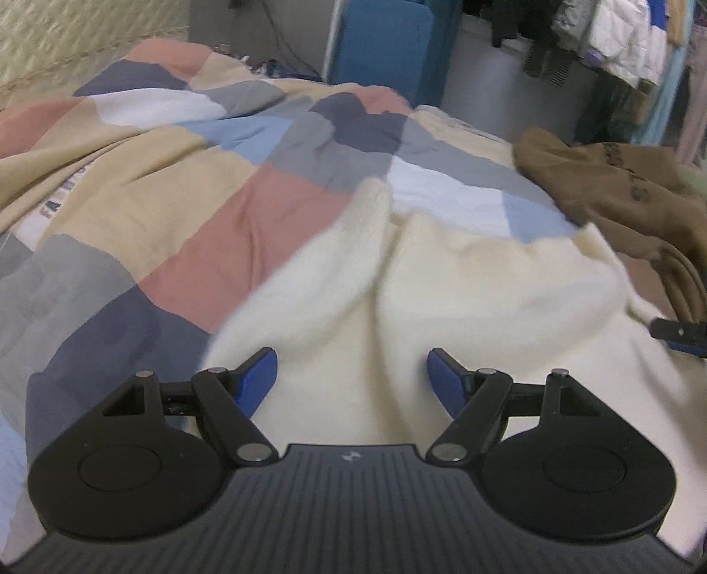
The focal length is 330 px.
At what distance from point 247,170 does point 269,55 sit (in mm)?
1220

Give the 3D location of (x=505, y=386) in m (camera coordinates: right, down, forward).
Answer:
(0.045, 0.032, 0.088)

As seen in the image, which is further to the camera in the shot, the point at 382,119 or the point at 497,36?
the point at 497,36

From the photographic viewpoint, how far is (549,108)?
1.699m

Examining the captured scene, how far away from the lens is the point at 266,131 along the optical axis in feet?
1.443

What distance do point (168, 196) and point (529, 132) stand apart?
802 millimetres

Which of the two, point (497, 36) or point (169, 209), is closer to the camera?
point (169, 209)

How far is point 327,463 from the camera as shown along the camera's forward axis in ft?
0.182

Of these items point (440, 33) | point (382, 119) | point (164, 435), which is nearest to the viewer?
point (164, 435)

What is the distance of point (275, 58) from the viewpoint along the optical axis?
1.203m

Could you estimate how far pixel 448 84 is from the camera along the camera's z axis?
6.105ft

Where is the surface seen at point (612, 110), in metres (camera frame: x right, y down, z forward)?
(1.225, -0.802, 1.063)

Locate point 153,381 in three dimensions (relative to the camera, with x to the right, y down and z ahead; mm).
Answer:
(-60, 31, 81)

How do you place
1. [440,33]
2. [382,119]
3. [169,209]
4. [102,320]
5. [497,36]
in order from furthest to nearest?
[440,33]
[497,36]
[382,119]
[169,209]
[102,320]

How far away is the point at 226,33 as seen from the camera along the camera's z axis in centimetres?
106.8

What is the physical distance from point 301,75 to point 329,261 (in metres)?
1.368

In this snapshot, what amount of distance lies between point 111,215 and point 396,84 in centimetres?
128.1

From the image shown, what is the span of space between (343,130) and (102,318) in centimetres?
45.8

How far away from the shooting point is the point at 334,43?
115.1 centimetres

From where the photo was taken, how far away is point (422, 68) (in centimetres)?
115.1

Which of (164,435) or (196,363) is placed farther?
(196,363)

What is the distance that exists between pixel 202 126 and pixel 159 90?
0.108 m

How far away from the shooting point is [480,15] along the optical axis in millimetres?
1379
